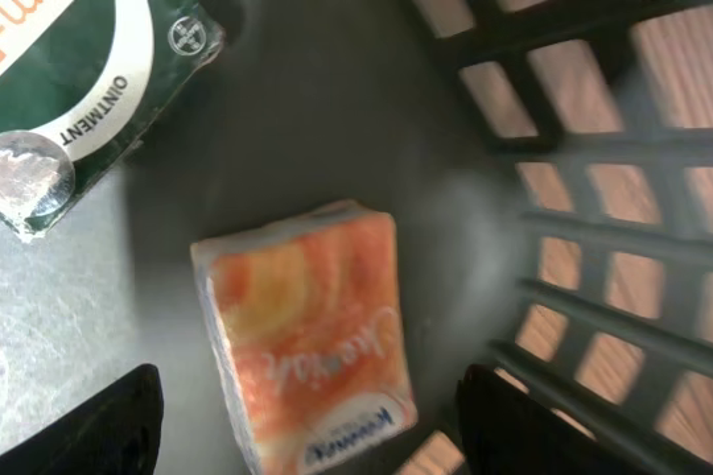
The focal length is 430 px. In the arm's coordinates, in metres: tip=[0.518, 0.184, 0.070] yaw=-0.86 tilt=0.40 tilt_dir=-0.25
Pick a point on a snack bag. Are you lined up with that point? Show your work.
Snack bag: pixel (296, 277)
Going straight down, the gripper lands at: (277, 348)
Offset right in the image ≈ 0.004 m
Offset up in the image ≈ 0.019 m
Image right, in the arm's axes = (cos(yaw), sin(yaw)) = (cos(-0.86), sin(-0.86)) = (0.652, -0.758)
Image up, in the arm's axes = (-sin(yaw), cos(yaw)) = (0.758, 0.652)
Move = offset right × image right + offset up × image up = 0.004 × (0.652, -0.758) + 0.019 × (0.758, 0.652) = (0.017, 0.009) m
Target = tip + move = (0.518, 0.184) + (0.017, 0.009) = (0.535, 0.193) m
Distance to move = √(0.017² + 0.009²) = 0.019 m
Lined up (within 0.02 m)? 0.019 < 0.02, so yes
